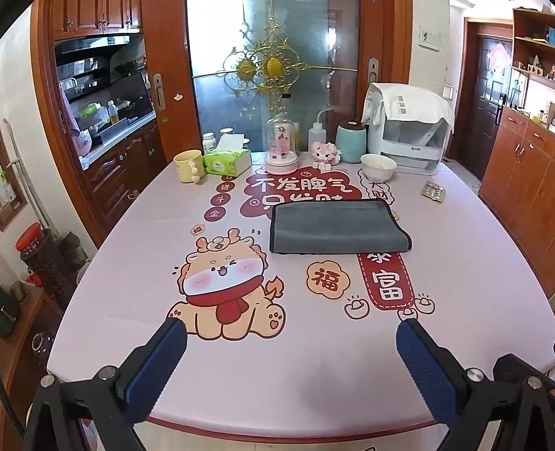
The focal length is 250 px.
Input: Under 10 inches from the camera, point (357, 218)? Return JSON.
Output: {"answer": false}
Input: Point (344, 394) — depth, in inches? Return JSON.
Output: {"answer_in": 10.9}
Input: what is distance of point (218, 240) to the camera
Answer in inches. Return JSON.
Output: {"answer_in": 21.4}
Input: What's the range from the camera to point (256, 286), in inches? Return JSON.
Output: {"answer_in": 17.3}
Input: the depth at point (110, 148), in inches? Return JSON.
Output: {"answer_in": 54.2}
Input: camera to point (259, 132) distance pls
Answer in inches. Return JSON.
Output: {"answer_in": 36.5}
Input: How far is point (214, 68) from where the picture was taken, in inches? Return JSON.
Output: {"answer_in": 30.6}
